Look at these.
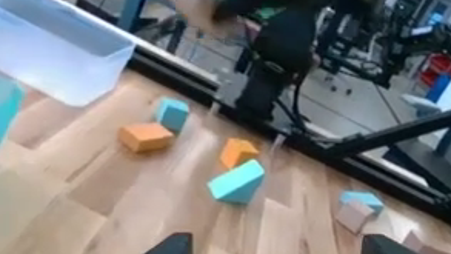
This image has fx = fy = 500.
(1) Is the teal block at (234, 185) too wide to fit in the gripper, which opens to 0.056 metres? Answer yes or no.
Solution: no
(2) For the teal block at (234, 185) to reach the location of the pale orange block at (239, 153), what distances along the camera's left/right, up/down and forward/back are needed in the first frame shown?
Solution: 0.005 metres to the right, 0.036 metres up and 0.063 metres forward
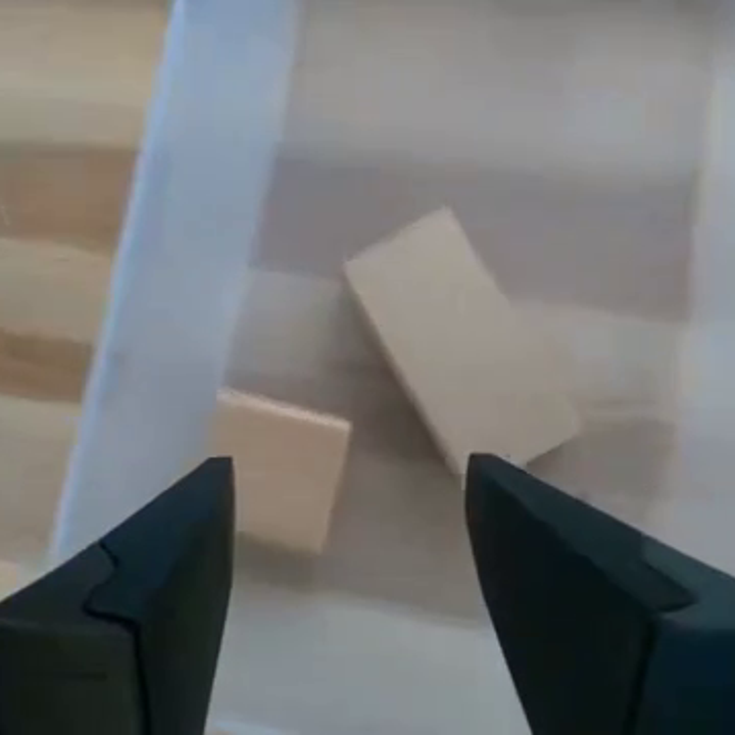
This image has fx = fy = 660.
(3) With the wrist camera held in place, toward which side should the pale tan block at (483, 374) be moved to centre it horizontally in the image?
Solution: left
